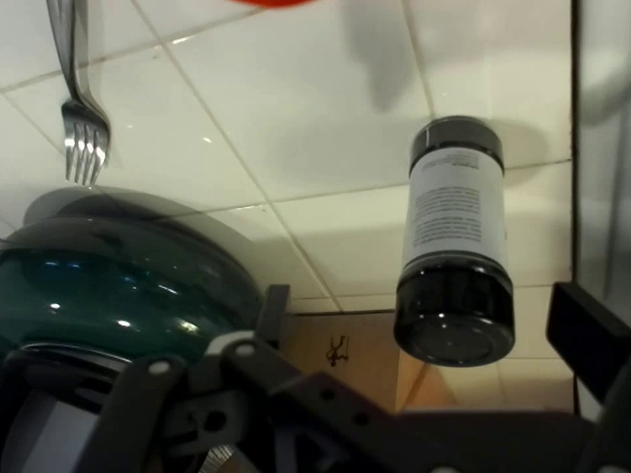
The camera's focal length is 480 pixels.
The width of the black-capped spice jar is 4 cm.
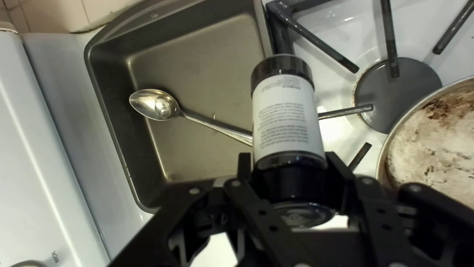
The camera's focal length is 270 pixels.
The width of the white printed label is 4 cm.
